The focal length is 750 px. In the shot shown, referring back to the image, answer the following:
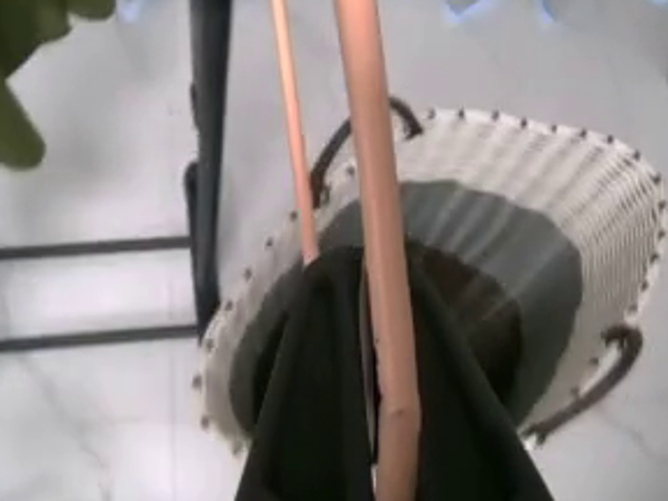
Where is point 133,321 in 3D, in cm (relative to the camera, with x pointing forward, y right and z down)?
(112.0, -30.9, 10.9)

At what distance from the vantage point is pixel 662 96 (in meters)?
1.502

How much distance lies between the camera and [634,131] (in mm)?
1446

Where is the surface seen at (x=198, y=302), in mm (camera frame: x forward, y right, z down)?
(1125, -209, 80)

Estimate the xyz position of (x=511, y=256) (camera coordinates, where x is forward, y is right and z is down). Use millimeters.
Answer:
(1035, 239, 9)

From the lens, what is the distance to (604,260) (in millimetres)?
891

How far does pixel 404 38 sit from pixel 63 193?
2.239 feet

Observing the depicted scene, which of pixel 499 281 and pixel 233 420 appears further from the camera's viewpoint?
pixel 499 281

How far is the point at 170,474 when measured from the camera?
1.050 meters

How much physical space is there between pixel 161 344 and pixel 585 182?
640mm

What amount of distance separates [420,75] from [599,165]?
0.595m

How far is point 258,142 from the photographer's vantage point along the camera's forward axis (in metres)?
1.273

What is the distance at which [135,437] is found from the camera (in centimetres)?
106.1

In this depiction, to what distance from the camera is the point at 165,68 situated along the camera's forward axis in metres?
1.306

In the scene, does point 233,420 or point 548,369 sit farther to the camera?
point 548,369

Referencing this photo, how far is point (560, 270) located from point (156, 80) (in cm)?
74.9

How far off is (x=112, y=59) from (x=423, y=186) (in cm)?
66.5

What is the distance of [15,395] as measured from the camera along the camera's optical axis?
105.2 cm

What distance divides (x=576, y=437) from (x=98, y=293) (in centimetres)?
78.1

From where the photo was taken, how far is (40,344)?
108.1 centimetres
